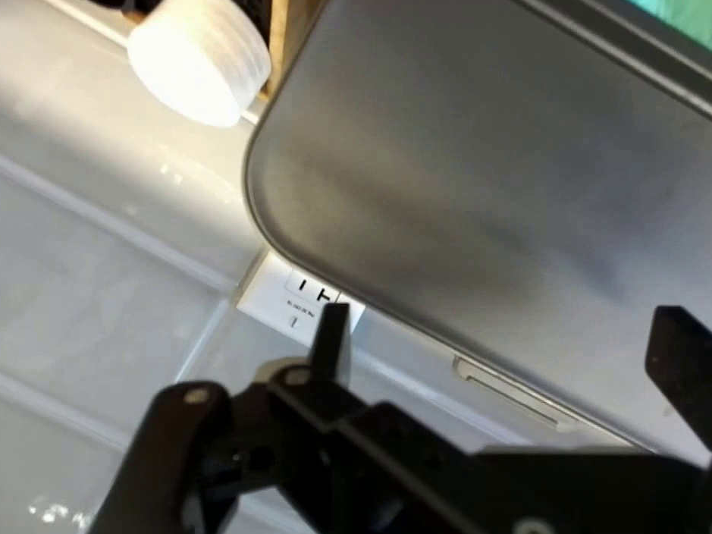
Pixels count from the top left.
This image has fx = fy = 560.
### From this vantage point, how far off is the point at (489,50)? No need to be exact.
17 centimeters

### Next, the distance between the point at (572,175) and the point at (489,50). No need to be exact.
5 centimeters

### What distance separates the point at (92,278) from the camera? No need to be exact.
34 centimeters

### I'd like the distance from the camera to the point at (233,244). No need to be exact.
35 centimeters

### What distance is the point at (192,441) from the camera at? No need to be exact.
10 centimeters

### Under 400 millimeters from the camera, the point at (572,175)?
yes

